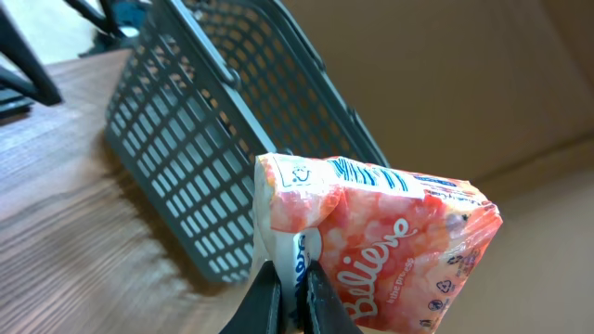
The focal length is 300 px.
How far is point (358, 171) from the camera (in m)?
0.099
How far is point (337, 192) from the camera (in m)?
0.089
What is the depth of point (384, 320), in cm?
10.9
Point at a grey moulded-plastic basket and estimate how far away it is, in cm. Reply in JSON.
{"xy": [225, 96], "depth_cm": 30.4}
